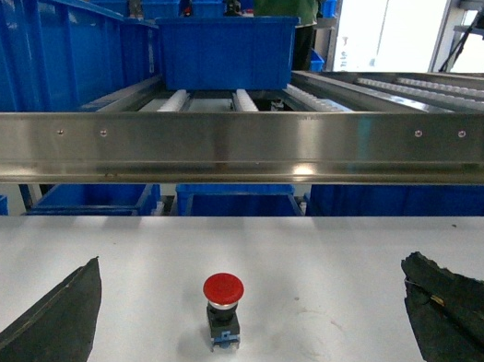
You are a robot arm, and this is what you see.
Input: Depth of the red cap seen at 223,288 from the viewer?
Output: 14in
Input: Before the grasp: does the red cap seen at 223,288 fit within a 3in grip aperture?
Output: yes
